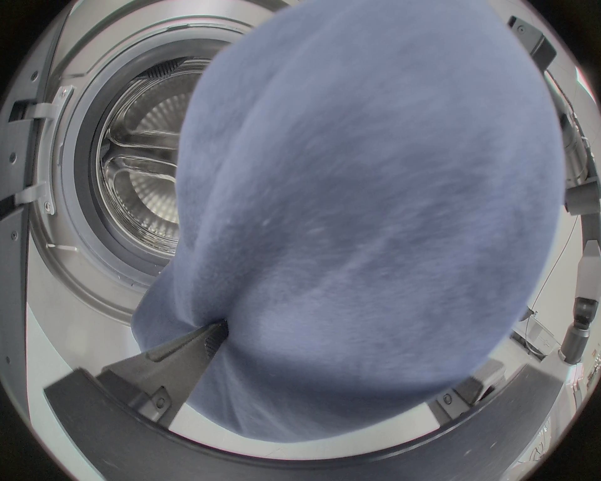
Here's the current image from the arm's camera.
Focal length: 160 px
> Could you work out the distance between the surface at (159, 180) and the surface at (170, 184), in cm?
Somewhere around 2.9 cm.
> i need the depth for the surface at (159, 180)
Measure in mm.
Around 318 mm.
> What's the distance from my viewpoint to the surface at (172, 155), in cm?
30.6 cm or so.
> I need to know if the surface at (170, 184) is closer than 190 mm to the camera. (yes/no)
No
